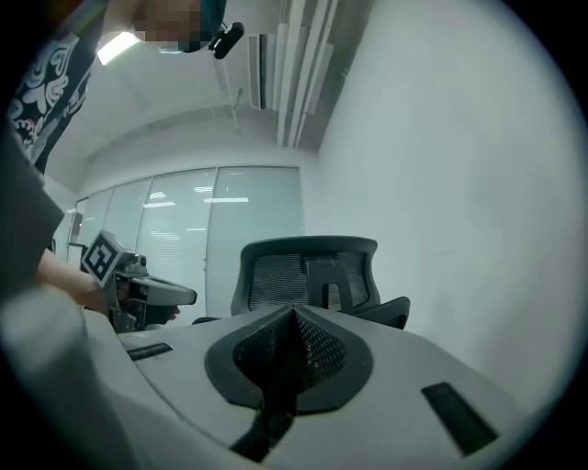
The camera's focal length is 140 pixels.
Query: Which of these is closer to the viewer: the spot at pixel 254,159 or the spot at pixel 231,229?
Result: The spot at pixel 231,229.
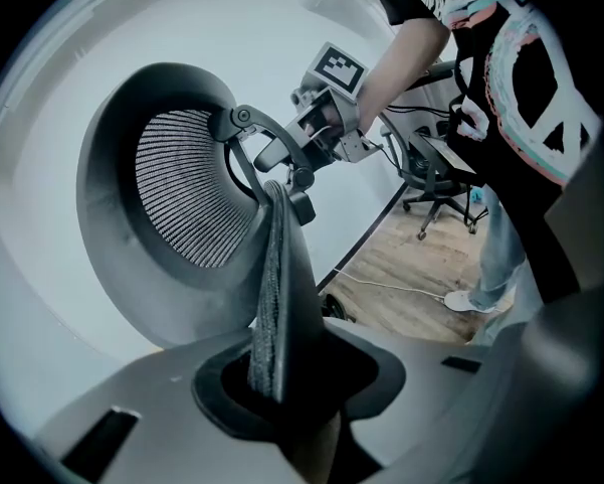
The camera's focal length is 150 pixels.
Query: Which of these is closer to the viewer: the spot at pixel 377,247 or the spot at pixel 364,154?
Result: The spot at pixel 364,154.
